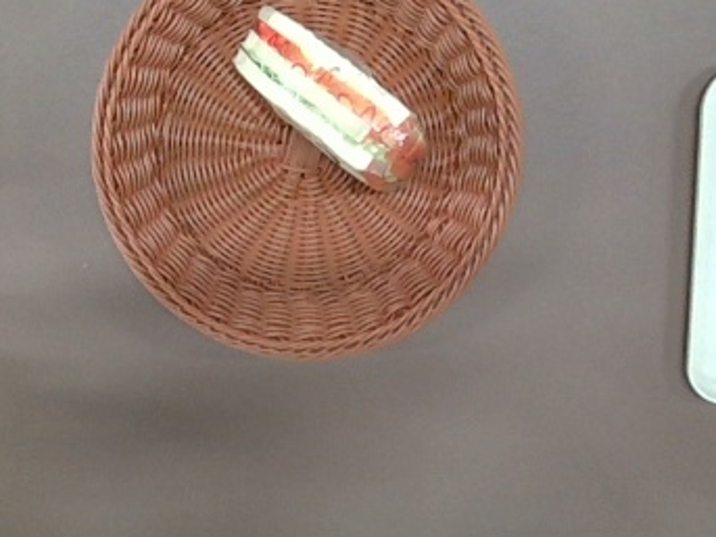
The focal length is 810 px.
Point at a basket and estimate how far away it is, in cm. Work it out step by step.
Pixel: (247, 230)
Opposite edges: (94, 141), (520, 141)
Span in pixels = 520 − 94 = 426 px
Actual span ≈ 28.9 cm
Distance = focal length × actual span / span in pixels = 810 × 28.9 / 426 = 55.0 cm
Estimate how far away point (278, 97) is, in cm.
52.4
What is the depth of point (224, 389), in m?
0.65
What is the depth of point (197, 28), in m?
0.57
